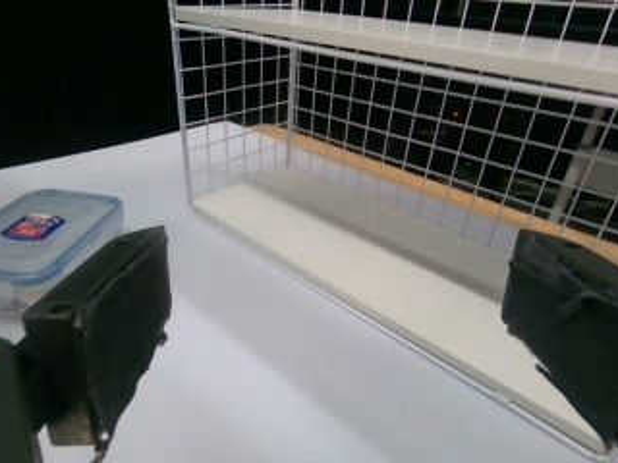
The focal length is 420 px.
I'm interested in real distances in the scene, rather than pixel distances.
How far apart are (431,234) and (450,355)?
0.158 m

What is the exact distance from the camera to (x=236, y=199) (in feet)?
1.506

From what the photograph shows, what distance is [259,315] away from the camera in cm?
32.5

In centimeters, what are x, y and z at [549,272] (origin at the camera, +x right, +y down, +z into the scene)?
(4.4, 0.8, 7.8)

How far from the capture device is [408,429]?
0.251 m

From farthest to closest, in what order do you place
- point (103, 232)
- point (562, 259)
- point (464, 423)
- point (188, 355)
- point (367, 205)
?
point (367, 205) → point (103, 232) → point (188, 355) → point (464, 423) → point (562, 259)

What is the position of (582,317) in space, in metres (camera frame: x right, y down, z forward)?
(0.044, 0.014, 0.069)

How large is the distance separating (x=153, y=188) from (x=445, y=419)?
40.2 cm

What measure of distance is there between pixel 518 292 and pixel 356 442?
0.189m

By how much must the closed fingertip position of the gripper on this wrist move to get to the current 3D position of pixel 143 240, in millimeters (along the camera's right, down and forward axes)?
(-39, -5, -27)

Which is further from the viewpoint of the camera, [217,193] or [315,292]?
[217,193]

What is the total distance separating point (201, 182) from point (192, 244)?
141mm

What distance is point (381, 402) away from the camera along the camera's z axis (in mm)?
265

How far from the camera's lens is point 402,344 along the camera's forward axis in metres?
0.309

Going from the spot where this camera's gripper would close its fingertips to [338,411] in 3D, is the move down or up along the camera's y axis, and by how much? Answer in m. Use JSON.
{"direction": "down", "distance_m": 0.104}

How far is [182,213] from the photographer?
45.5 centimetres

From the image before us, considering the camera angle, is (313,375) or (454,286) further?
(454,286)

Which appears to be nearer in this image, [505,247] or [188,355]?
[188,355]

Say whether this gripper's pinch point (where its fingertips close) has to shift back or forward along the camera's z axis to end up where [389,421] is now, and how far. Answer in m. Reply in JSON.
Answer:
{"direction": "forward", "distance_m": 0.141}

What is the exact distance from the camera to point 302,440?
0.783 ft

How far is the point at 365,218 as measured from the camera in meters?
0.441

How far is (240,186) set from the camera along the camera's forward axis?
1.601 feet

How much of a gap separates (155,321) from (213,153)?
546 millimetres

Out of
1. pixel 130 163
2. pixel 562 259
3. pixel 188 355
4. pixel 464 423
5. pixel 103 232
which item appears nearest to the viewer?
pixel 562 259

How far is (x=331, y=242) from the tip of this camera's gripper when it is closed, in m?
0.285

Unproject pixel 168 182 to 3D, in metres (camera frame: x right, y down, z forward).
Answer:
(-0.175, -0.062, 0.519)

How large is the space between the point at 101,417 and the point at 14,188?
519mm
